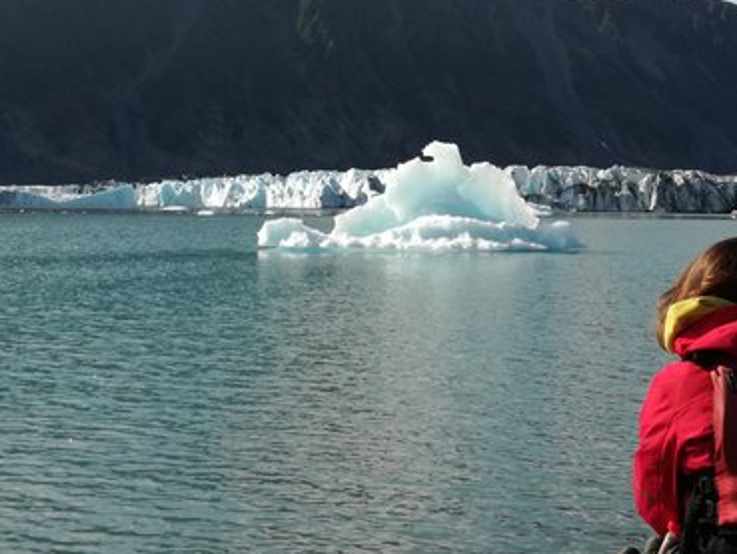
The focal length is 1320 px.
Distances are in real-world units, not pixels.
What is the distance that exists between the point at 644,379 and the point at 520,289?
68.6 ft

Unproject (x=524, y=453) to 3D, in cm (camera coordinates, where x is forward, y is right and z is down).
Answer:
(1885, 219, 246)

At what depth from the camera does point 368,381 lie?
25.6m

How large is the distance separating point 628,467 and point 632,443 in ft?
4.80

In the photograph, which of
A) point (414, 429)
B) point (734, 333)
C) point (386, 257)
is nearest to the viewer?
point (734, 333)

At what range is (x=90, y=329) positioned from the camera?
1354 inches

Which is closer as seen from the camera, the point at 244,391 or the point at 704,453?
the point at 704,453

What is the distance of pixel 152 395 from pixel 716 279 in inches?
727

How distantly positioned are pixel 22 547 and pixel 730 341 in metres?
9.87

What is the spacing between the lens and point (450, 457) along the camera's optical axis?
61.1 feet

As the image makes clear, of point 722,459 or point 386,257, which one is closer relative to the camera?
point 722,459

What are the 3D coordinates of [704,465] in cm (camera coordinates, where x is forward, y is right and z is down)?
(647, 162, 90)

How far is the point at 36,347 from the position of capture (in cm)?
3079

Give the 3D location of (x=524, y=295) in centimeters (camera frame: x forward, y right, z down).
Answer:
(4455, 524, 59)

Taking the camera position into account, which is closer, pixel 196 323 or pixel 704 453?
pixel 704 453

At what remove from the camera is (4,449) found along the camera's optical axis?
19097 millimetres

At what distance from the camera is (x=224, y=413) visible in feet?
72.3

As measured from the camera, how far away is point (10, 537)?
14.5 m

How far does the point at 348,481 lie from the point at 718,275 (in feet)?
36.5

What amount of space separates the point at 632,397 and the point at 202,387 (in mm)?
7855

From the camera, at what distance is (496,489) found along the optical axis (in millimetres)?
16666

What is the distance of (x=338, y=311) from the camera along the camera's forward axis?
3947 centimetres

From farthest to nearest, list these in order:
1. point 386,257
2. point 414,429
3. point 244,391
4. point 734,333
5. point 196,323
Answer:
point 386,257
point 196,323
point 244,391
point 414,429
point 734,333
